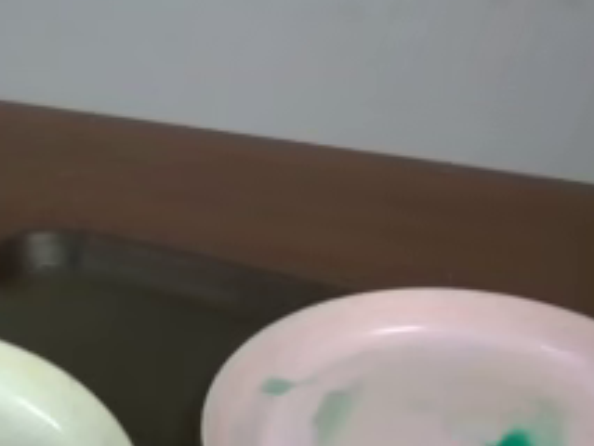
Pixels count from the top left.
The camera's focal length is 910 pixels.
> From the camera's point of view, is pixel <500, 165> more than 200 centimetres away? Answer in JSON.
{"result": false}
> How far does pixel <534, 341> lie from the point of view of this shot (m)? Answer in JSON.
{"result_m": 0.419}
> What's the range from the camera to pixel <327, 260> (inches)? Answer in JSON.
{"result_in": 20.0}
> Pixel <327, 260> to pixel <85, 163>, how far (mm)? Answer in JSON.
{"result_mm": 186}
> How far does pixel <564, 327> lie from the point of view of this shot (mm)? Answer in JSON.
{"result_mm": 417}
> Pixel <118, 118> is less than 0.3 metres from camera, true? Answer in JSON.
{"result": false}
